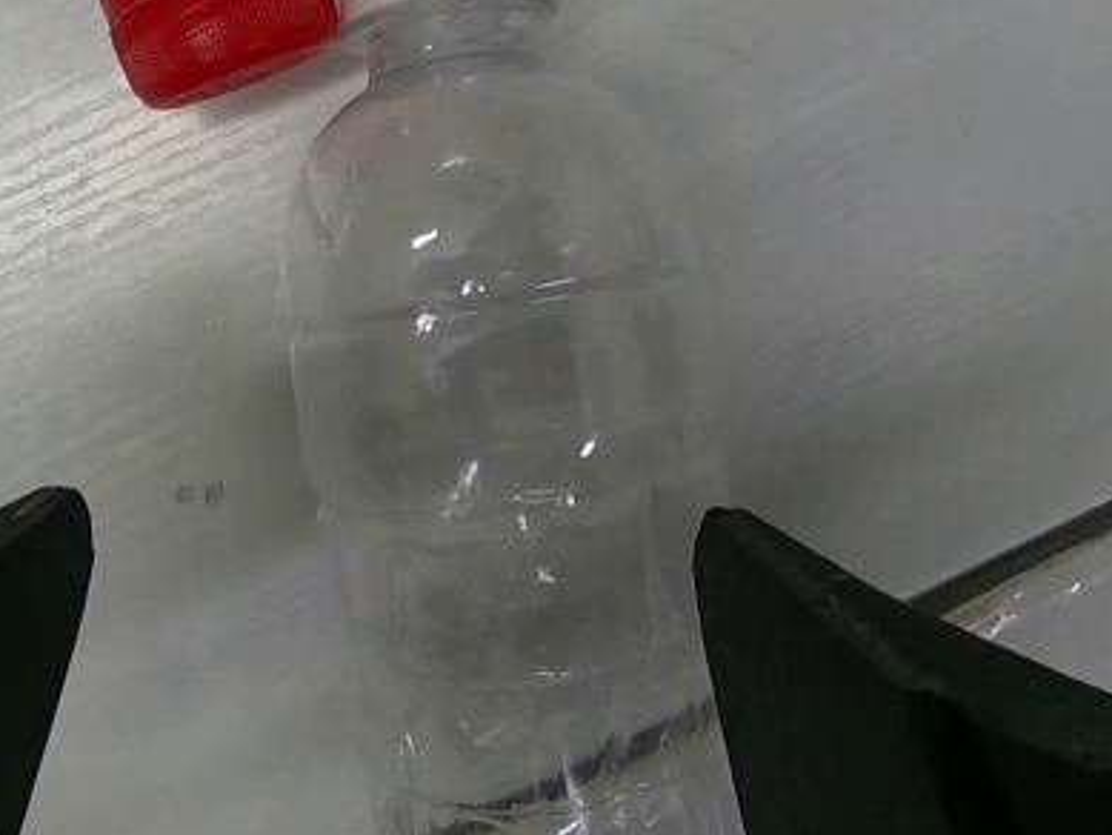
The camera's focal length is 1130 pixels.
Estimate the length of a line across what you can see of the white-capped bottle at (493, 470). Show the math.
Physical size ≈ 7.5 cm
Opposite edges: (319, 490), (716, 445)
Size in the image = √((716 - 319)² + (490 - 445)²) = 400 px
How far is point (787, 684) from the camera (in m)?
0.111
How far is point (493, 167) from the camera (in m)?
0.177
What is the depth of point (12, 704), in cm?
12.5
